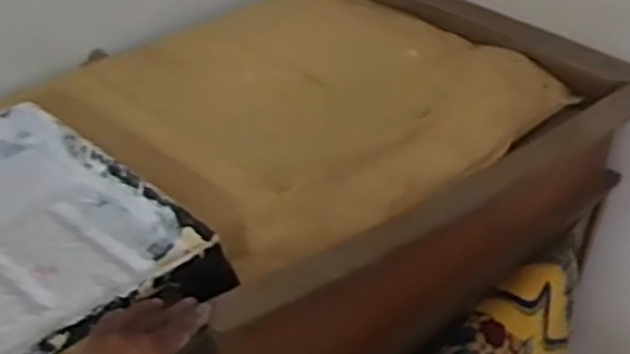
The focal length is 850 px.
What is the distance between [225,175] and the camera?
2.792 ft

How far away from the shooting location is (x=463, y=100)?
1.107 m

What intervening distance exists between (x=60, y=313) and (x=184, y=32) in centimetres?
66.3

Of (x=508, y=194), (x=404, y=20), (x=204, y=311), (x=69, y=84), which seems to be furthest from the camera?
(x=404, y=20)

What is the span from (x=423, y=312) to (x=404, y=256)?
153 millimetres

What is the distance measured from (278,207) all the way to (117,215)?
161 mm

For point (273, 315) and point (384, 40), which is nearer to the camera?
point (273, 315)

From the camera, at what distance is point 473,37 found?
48.86 inches

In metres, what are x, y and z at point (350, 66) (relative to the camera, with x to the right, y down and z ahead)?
(0.048, -0.153, 1.193)

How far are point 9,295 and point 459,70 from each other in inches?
26.89

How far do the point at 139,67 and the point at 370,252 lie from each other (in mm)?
572

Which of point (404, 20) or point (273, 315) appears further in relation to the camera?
point (404, 20)

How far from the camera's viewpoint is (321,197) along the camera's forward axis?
0.881 m

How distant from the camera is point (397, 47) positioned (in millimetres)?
1226

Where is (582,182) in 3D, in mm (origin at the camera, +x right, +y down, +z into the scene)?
(329, 7, 1073)

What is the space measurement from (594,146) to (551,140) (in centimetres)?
10.0

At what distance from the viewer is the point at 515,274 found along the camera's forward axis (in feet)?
3.411

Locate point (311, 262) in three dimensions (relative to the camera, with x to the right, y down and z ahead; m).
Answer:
(-0.003, 0.073, 0.725)

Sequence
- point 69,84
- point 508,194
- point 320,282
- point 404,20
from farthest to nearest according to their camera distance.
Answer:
point 404,20 → point 69,84 → point 508,194 → point 320,282

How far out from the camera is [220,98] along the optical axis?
1.137 metres

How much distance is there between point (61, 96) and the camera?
113.1 cm

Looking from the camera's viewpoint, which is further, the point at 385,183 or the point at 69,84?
the point at 69,84

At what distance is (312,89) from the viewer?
45.72 inches
